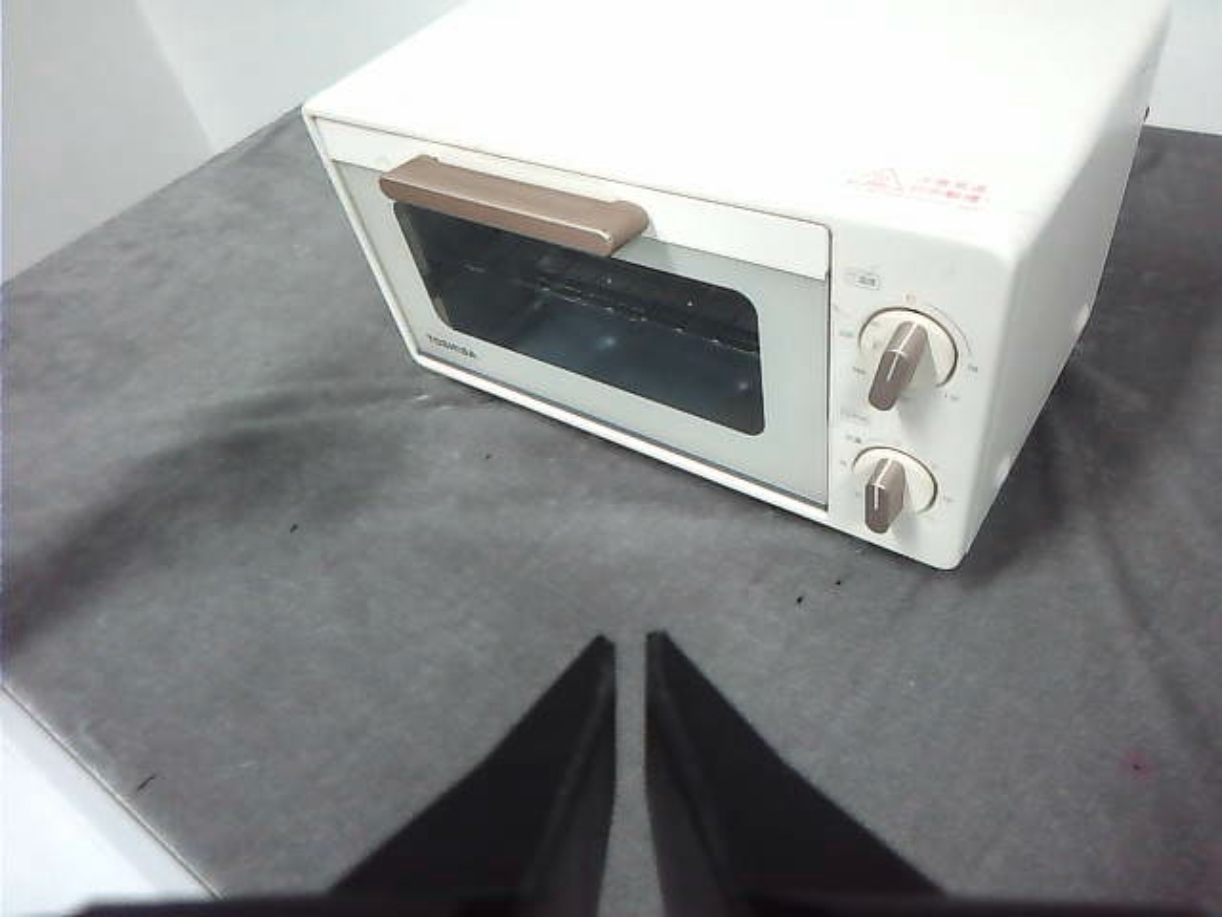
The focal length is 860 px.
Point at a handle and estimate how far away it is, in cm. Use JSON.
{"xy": [558, 218], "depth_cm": 35.5}
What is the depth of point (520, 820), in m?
0.08
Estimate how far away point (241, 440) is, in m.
0.58
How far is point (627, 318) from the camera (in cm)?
53.1
